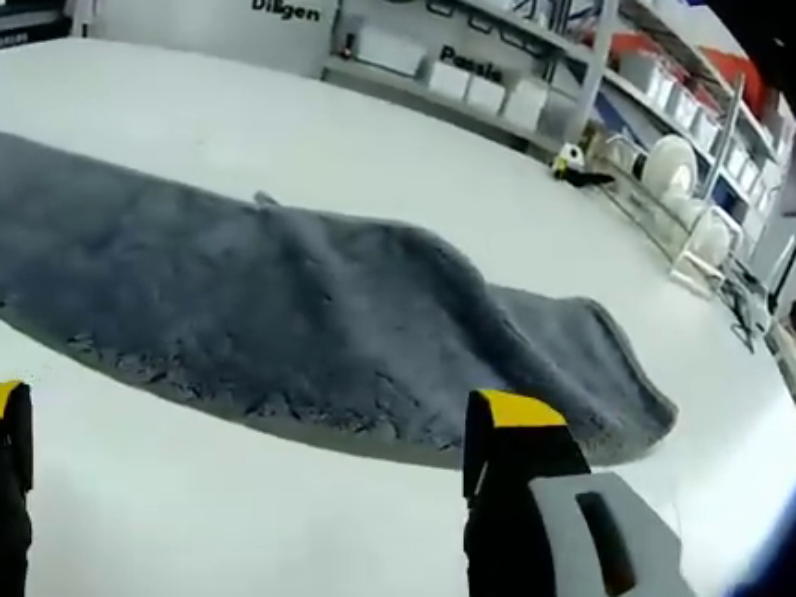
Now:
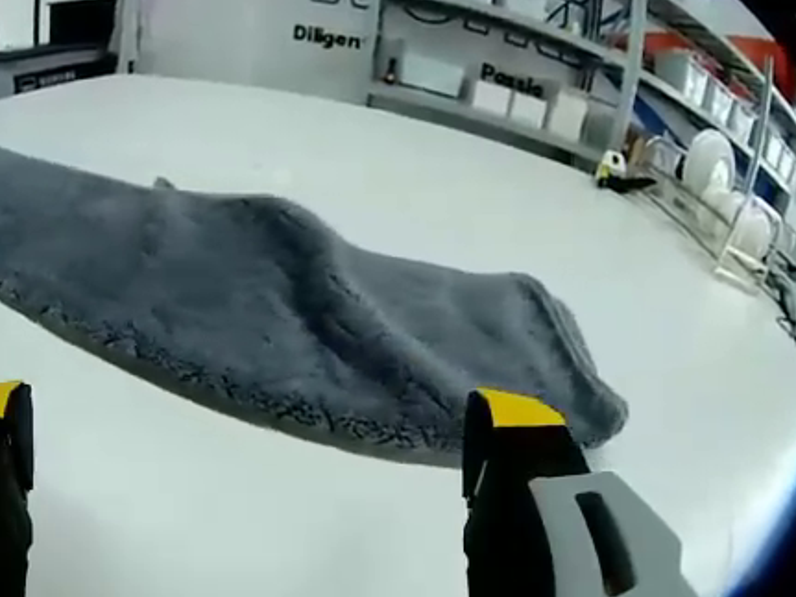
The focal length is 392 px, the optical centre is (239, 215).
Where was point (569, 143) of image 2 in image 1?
[525, 131]
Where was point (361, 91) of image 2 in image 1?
[316, 64]
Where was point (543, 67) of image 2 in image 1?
[505, 54]
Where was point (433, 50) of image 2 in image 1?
[393, 29]
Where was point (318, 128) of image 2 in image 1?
[273, 102]
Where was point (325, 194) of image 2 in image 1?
[279, 175]
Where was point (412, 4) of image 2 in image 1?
out of view
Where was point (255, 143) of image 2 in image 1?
[208, 116]
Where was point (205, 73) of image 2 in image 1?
[160, 38]
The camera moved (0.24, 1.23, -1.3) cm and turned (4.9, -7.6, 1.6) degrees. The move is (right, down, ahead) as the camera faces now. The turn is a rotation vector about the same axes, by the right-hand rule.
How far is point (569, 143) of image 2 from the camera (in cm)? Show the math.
Same point in image 1: (525, 131)
Lens distortion: too large to triangulate
Depth by eye ≈ 154.2 cm
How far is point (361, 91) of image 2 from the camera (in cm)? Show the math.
Same point in image 1: (316, 64)
Lens distortion: too large to triangulate
Depth by eye ≈ 241.1 cm
